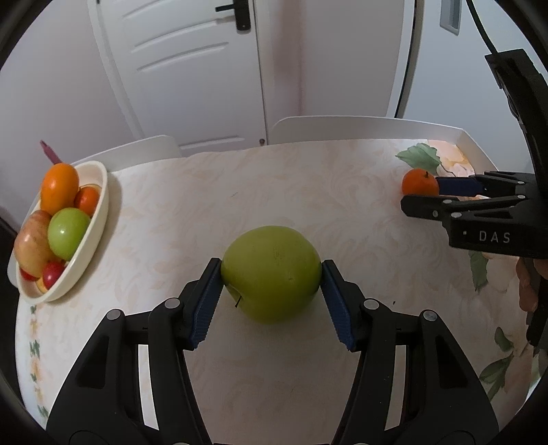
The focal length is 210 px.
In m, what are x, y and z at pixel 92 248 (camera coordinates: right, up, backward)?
(-0.166, -0.035, -0.139)

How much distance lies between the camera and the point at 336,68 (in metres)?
0.426

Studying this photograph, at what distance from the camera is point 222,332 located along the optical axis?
0.379 ft

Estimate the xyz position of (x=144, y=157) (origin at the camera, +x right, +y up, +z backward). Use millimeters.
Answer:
(-151, 62, -211)

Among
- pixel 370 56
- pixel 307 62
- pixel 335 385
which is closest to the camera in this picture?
pixel 335 385

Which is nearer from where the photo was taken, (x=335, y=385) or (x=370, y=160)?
(x=335, y=385)

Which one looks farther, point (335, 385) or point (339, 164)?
point (339, 164)

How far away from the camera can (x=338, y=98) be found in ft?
1.529

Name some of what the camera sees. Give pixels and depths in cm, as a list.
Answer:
- large green apple (271, 272): 9.0 cm
- orange (419, 182): 14.9 cm
- cream bowl (98, 209): 14.4 cm

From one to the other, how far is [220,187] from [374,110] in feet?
0.939

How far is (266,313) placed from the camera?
0.304 feet

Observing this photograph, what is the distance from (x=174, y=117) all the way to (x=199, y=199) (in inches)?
42.37

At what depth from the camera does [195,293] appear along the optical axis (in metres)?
0.080

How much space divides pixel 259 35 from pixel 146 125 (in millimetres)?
795

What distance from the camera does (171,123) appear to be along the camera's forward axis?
1.032m

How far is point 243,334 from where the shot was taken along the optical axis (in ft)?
0.375

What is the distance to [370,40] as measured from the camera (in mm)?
237

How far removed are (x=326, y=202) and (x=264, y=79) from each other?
0.960 m
